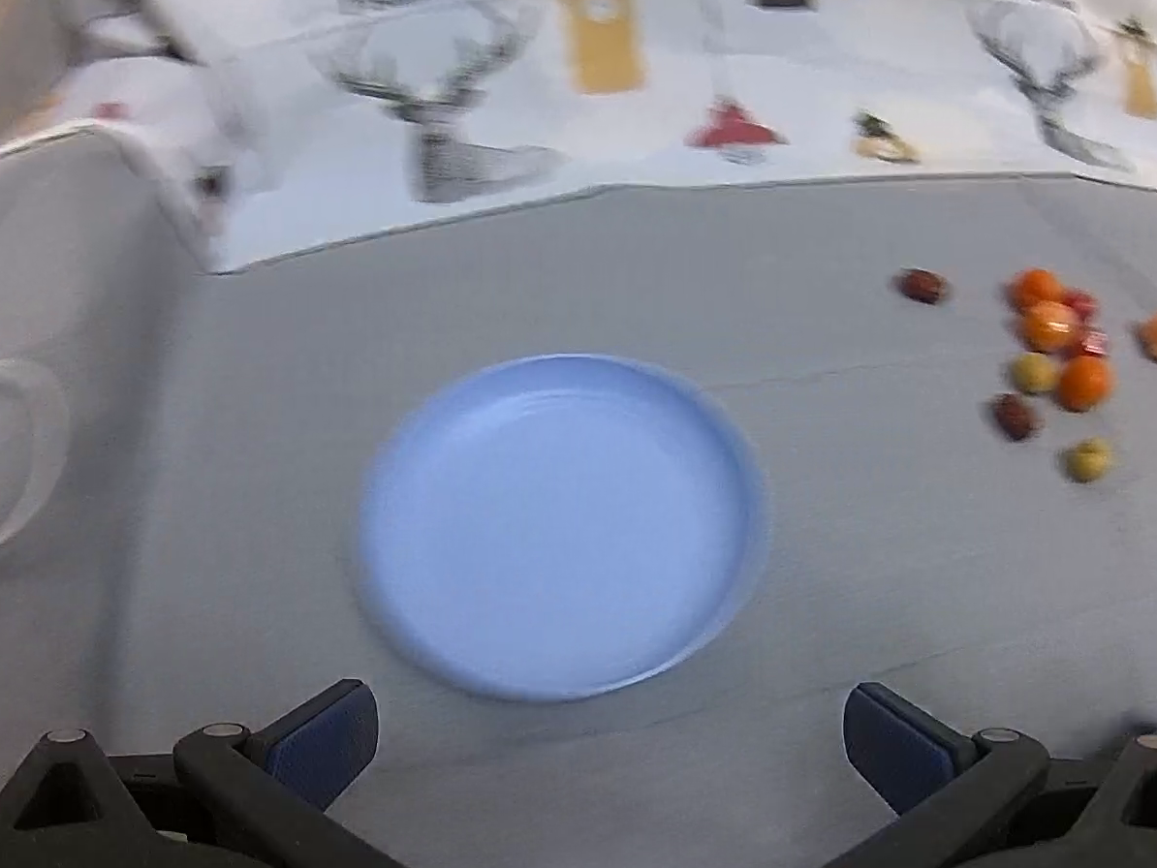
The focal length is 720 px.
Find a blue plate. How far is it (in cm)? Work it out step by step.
Location: (564, 520)
Edges: (360, 527), (766, 527)
Size in pixels = 766 − 360 = 406 px
True size ≈ 19.8 cm
Depth = focal length × true size / size in pixels = 720 × 19.8 / 406 = 35.1 cm
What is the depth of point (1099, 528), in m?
0.351
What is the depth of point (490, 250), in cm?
48.9
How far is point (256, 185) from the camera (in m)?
0.521
